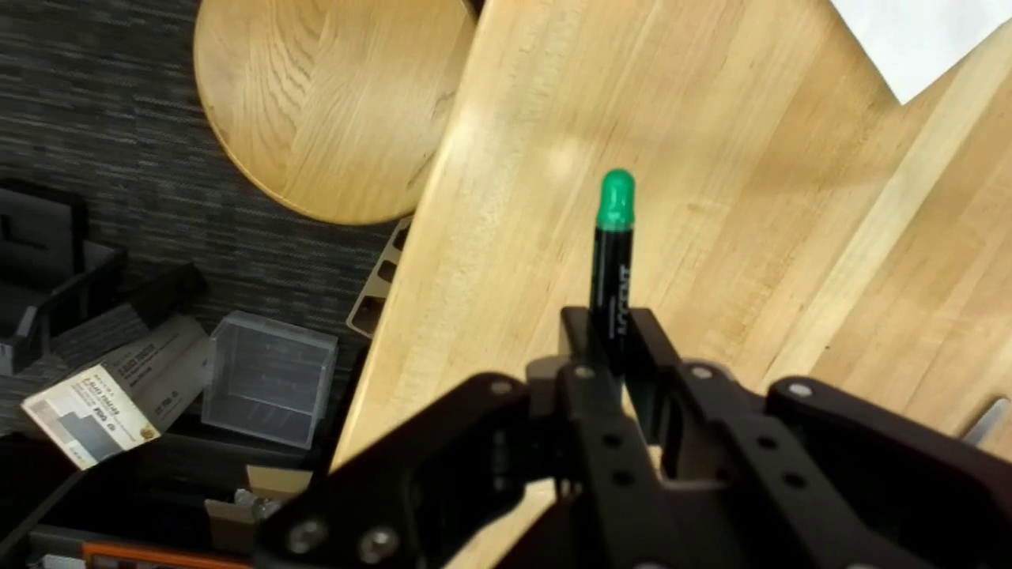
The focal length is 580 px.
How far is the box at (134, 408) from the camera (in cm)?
125.1
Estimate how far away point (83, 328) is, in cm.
124.5
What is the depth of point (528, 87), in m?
0.338
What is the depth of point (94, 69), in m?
1.306
